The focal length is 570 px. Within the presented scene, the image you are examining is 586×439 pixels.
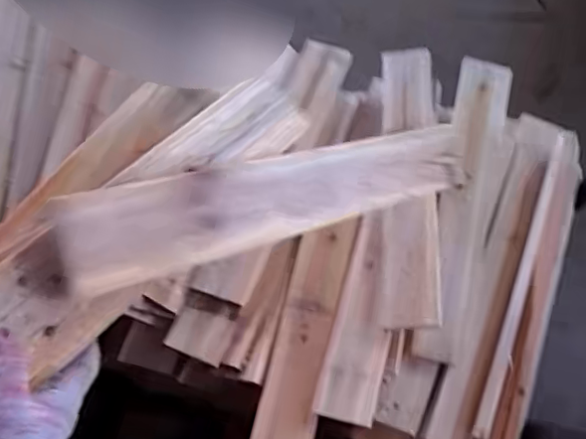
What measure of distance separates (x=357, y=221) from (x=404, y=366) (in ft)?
0.740

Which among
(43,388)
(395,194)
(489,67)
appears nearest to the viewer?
(43,388)

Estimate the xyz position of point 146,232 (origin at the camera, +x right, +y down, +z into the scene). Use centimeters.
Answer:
(-12.1, 1.1, 48.8)

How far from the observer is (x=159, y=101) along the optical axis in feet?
1.942

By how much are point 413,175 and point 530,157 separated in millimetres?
350

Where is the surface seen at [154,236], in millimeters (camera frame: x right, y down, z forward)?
(-115, 14, 492)

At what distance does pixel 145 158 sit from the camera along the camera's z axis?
0.532 metres

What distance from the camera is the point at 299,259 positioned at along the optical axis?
87.3cm

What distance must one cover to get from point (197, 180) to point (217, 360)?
0.380 meters

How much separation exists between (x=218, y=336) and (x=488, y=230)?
1.555 feet

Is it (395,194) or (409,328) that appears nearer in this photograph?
(395,194)

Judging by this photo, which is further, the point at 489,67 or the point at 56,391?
the point at 489,67

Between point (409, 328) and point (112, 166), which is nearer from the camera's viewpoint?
point (112, 166)

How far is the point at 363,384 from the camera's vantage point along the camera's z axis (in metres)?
0.786

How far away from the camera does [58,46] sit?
97.1cm

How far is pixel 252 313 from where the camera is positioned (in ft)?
2.725

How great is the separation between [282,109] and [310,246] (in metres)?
0.326

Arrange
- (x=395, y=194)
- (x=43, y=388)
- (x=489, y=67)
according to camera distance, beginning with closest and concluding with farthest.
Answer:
(x=43, y=388) < (x=395, y=194) < (x=489, y=67)

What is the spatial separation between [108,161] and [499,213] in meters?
0.648

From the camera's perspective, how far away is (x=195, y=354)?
0.823 metres

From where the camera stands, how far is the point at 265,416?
0.802 m

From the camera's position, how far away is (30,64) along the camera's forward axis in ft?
3.235

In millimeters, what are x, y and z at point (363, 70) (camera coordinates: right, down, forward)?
(260, -549, 2043)
